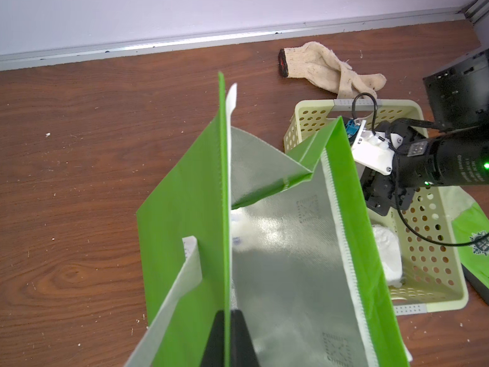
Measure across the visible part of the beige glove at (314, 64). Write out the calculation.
Real size ≈ 21.2 cm
Opposite edges: (280, 51), (377, 90)
Size in the image = sqrt((377 - 280)^2 + (90 - 51)^2) = 105 px
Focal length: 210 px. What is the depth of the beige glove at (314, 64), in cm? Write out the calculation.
Distance = focal length * real size / size in the image = 210 * 21.2 / 105 = 42.4 cm
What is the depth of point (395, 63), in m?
0.471
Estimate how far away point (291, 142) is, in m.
0.358
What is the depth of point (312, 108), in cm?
33.1
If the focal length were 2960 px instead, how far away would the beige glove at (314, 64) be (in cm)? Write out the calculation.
Distance = focal length * real size / size in the image = 2960 * 21.2 / 105 = 597.6 cm
